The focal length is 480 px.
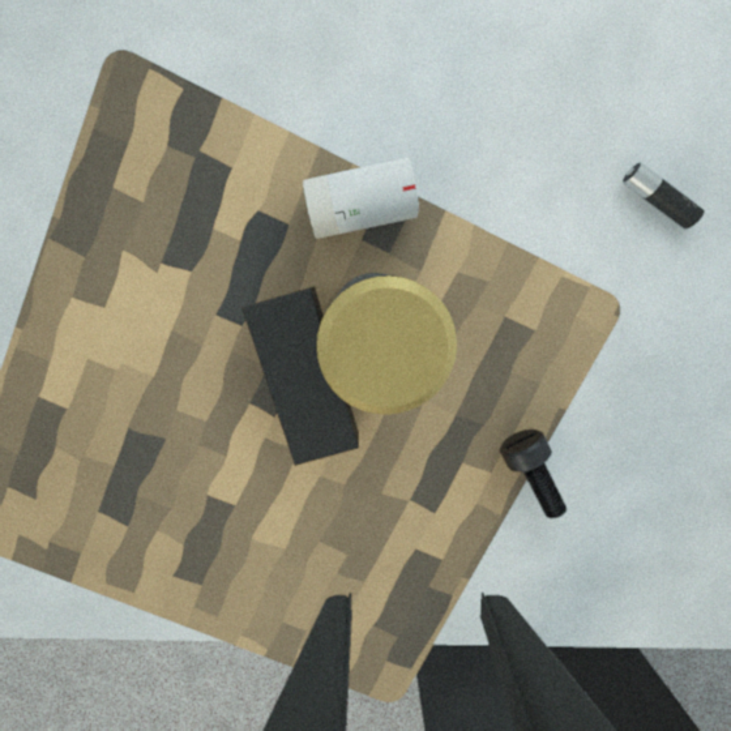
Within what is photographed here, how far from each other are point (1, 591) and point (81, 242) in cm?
25.8

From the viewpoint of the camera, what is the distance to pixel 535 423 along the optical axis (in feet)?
1.069

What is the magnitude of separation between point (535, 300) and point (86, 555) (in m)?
0.355

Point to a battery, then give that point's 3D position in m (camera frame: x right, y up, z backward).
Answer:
(362,197), at (-0.002, 0.092, -0.263)

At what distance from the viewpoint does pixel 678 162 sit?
29.4 centimetres

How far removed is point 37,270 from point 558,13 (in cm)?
34.8

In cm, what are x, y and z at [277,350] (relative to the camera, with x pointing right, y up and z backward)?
(-5.2, 0.9, -28.0)

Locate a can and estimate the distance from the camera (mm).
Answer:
[387, 343], 177 mm

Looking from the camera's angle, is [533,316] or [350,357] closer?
[350,357]

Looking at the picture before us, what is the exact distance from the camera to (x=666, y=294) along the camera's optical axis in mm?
310

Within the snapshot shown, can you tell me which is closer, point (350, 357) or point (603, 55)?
point (350, 357)

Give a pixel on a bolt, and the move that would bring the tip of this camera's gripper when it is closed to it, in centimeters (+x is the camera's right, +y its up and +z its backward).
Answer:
(530, 460), offset (9.1, -0.5, -19.0)

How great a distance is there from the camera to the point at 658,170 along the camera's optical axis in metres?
0.295

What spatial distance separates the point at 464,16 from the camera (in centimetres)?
27.6

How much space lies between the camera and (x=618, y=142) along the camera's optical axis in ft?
0.956

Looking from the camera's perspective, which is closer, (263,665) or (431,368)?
(431,368)

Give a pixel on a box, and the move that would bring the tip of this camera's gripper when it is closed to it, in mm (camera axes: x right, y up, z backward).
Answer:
[300, 376], offset (-50, 48, -175)

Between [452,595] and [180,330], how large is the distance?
268 mm

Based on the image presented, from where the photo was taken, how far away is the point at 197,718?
1.422m

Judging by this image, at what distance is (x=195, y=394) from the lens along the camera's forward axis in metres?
0.317

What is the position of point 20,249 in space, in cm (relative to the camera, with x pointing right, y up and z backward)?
(-21.4, 7.2, -29.7)
